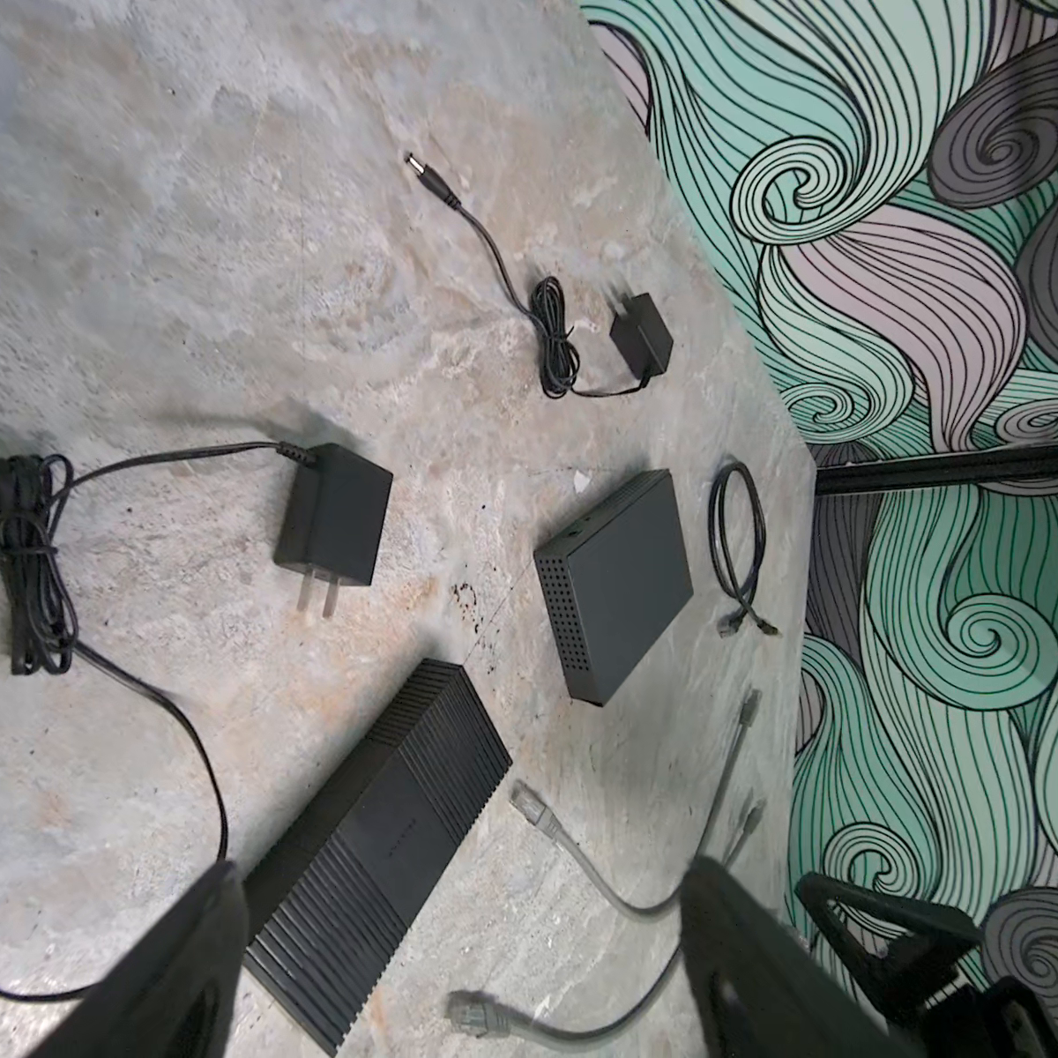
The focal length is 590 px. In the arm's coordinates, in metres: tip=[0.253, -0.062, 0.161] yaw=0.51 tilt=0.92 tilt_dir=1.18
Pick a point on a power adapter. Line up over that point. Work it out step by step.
Power adapter: pixel (333, 515)
Where the gripper would land: (123, 721)
Offset right in the picture ≈ 0.068 m
Offset up in the picture ≈ 0.070 m
Picture right, in the arm's axes = (cos(yaw), sin(yaw)) = (cos(0.51), sin(0.51)) = (0.873, 0.488)
Picture up, in the arm's axes = (-sin(yaw), cos(yaw)) = (-0.488, 0.873)
Move = offset right × picture right + offset up × picture up = 0.068 × (0.873, 0.488) + 0.070 × (-0.488, 0.873) = (0.025, 0.094) m
New position = tip + move = (0.253, -0.062) + (0.025, 0.094) = (0.278, 0.032) m
Distance to move = √(0.025² + 0.094²) = 0.097 m
Already lined up (within 0.02 m)? 0.097 ≥ 0.02, so no
